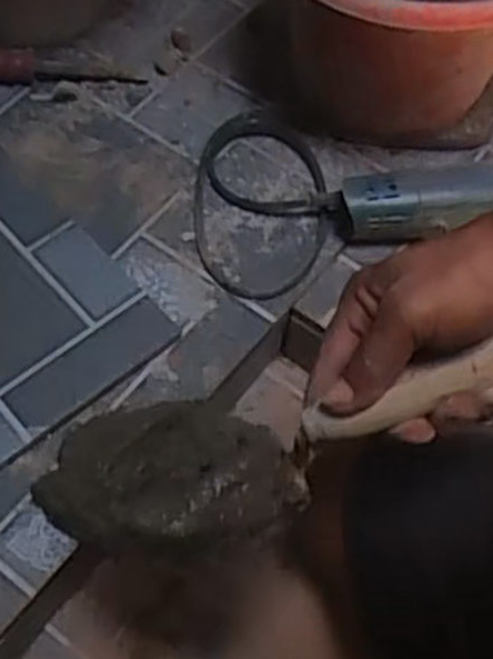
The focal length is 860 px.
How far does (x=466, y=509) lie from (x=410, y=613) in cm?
9.8

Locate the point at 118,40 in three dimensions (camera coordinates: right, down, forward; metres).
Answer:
(-0.136, -0.304, 0.915)

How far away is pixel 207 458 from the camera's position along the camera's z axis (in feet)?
1.509

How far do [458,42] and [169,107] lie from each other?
288 millimetres

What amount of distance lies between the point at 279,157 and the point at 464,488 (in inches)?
15.40

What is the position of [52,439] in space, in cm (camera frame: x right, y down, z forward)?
(-15.3, 8.7, 67.0)

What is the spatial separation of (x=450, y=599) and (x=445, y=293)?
0.997 feet

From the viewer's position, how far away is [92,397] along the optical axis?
0.694 meters

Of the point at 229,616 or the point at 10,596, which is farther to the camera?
the point at 229,616

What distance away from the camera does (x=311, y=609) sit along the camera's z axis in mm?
670

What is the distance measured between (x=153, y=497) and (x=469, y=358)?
0.176 m

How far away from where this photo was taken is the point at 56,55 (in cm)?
87.4

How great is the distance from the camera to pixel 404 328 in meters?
0.425

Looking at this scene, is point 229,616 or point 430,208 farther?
point 430,208

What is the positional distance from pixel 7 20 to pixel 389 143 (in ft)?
1.369

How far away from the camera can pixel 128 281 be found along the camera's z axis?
0.742 m

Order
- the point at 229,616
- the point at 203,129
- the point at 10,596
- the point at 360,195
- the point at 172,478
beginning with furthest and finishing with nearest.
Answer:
the point at 203,129 → the point at 360,195 → the point at 229,616 → the point at 10,596 → the point at 172,478

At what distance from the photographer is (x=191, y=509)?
17.17 inches

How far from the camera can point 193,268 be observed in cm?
77.0

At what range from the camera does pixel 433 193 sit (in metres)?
0.760

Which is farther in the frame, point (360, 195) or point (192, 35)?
point (192, 35)

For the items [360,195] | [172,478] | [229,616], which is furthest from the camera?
[360,195]

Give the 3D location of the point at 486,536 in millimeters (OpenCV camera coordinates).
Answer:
(168, 146, 607)
